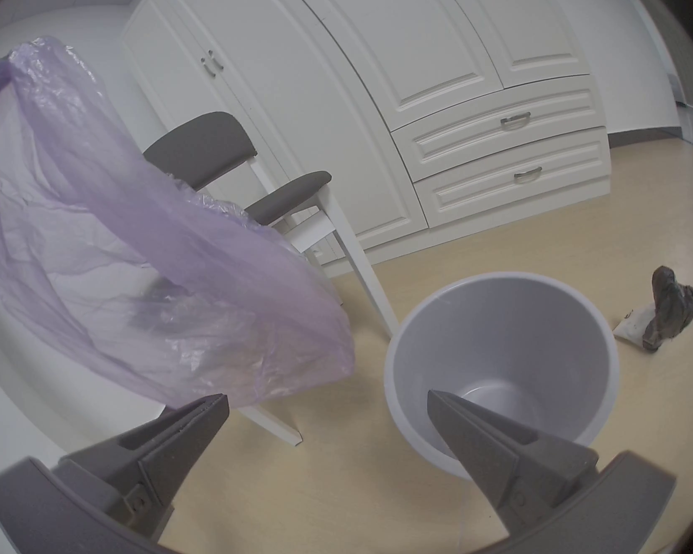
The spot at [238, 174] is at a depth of 31.6 inches.
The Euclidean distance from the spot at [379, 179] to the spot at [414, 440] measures 29.5 inches.
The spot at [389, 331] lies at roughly 18.2 inches from the camera.
